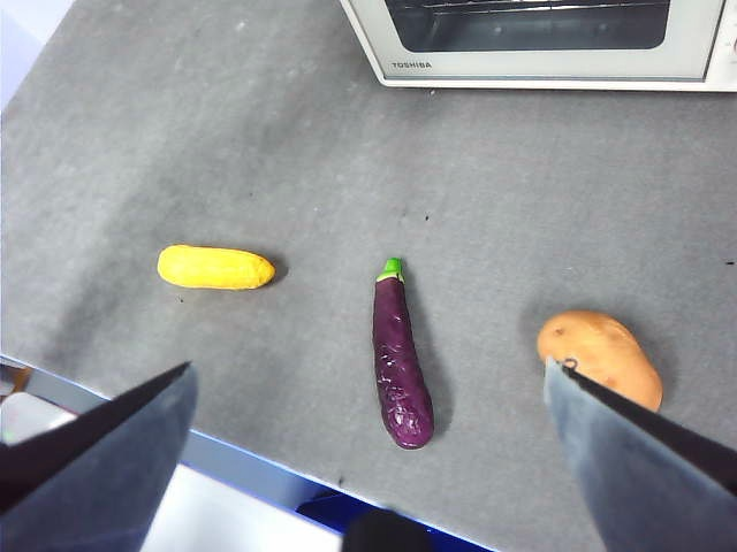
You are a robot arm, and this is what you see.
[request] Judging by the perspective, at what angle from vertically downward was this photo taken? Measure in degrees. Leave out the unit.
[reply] 30
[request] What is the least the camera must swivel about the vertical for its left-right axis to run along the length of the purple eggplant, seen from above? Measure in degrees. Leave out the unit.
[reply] 79
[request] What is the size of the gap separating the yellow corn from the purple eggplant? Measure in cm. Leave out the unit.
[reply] 11
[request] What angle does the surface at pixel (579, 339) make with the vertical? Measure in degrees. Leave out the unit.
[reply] 75
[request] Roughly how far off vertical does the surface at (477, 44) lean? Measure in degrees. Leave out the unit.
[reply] 3
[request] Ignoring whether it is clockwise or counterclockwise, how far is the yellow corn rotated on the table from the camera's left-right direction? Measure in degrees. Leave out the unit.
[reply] 10
